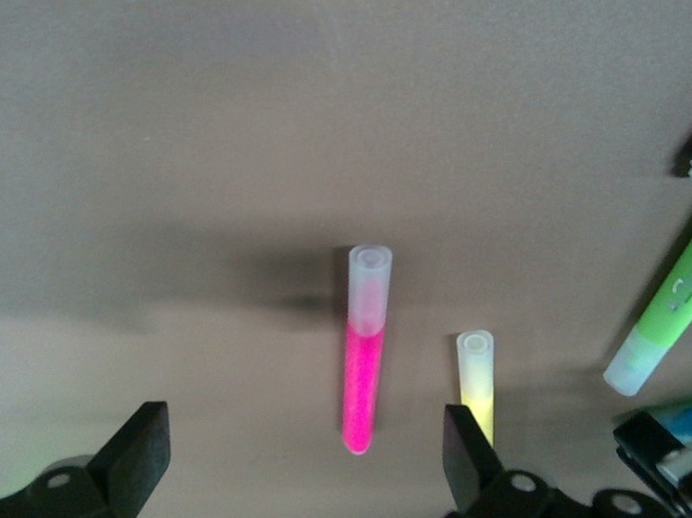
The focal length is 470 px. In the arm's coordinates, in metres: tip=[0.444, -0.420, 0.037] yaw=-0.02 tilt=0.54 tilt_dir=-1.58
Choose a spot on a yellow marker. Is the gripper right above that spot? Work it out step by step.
Yellow marker: at (475, 377)
Spot straight below the gripper: (310, 332)
Offset right in the image ~ 0.075 m
Offset up in the image ~ -0.026 m
Image right, in the arm's axes = (cos(yaw), sin(yaw)) = (cos(-0.02), sin(-0.02)) = (1.000, -0.020)
Image up, in the arm's axes = (-sin(yaw), cos(yaw)) = (0.020, 1.000)
Move = offset right * image right + offset up * image up = 0.075 * (1.000, -0.020) + (-0.026) * (0.020, 1.000) = (0.074, -0.028) m
New position = tip + move = (0.444, -0.420) + (0.074, -0.028) = (0.518, -0.448) m
Length of the move = sqrt(0.074**2 + (-0.028)**2) = 0.079 m
Lined up (within 0.02 m)? 0.079 >= 0.02, so no
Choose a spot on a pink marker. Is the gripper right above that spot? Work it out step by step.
Pink marker: at (362, 367)
Spot straight below the gripper: (310, 332)
Offset right in the image ~ 0.022 m
Offset up in the image ~ -0.011 m
Image right, in the arm's axes = (cos(yaw), sin(yaw)) = (cos(-0.02), sin(-0.02)) = (1.000, -0.020)
Image up, in the arm's axes = (-sin(yaw), cos(yaw)) = (0.020, 1.000)
Move = offset right * image right + offset up * image up = 0.022 * (1.000, -0.020) + (-0.011) * (0.020, 1.000) = (0.022, -0.011) m
New position = tip + move = (0.444, -0.420) + (0.022, -0.011) = (0.466, -0.431) m
Length of the move = sqrt(0.022**2 + (-0.011)**2) = 0.025 m
Lined up (within 0.02 m)? 0.025 >= 0.02, so no
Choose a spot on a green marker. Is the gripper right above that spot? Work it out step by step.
Green marker: at (669, 311)
Spot straight below the gripper: (310, 332)
Offset right in the image ~ 0.146 m
Offset up in the image ~ 0.016 m
Image right, in the arm's axes = (cos(yaw), sin(yaw)) = (cos(-0.02), sin(-0.02)) = (1.000, -0.020)
Image up, in the arm's axes = (-sin(yaw), cos(yaw)) = (0.020, 1.000)
Move = offset right * image right + offset up * image up = 0.146 * (1.000, -0.020) + 0.016 * (0.020, 1.000) = (0.146, 0.013) m
New position = tip + move = (0.444, -0.420) + (0.146, 0.013) = (0.590, -0.407) m
Length of the move = sqrt(0.146**2 + 0.013**2) = 0.147 m
Lined up (within 0.02 m)? 0.147 >= 0.02, so no
